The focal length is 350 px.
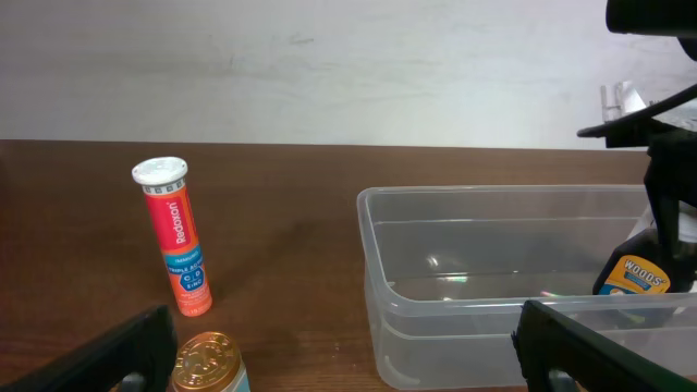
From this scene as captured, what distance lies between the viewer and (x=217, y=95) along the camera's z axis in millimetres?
579

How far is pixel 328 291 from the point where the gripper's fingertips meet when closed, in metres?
0.24

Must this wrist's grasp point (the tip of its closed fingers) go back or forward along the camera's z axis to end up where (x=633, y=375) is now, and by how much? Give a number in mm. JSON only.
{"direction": "back", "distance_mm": 36}

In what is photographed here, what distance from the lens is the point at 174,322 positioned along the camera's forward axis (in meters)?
0.29

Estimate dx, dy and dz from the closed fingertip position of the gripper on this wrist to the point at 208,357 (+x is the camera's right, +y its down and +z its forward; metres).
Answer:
(-0.084, 0.063, 0.117)

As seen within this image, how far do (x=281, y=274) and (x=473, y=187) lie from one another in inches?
7.82

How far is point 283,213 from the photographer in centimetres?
43.9

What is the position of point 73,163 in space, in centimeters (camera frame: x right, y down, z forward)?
(-41.9, -5.0, 53.1)

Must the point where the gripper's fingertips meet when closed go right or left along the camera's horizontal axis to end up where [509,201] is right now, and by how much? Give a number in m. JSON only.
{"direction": "right", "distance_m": 0.144}

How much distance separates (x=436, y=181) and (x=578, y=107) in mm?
319

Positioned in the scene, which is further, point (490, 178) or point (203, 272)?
point (490, 178)

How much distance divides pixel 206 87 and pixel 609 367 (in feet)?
2.02

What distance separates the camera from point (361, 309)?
0.32 m

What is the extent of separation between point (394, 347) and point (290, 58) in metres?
0.47

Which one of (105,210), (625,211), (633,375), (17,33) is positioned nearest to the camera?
(633,375)

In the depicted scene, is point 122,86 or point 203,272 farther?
point 122,86

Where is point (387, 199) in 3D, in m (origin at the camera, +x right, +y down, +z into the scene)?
(0.032, 0.002, 0.302)

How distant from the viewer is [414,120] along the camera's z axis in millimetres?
616

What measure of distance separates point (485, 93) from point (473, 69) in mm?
48

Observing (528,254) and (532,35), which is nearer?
(528,254)

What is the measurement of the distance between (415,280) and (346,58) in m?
0.38

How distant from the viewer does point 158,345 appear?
0.09 m

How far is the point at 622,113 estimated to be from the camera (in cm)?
27.4

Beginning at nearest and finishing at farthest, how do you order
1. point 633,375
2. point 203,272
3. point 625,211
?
point 633,375
point 203,272
point 625,211

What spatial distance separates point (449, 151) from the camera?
0.62 metres

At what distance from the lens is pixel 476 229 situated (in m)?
0.33

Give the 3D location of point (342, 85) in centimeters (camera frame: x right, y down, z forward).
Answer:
(-1.2, -18.3, 58.0)
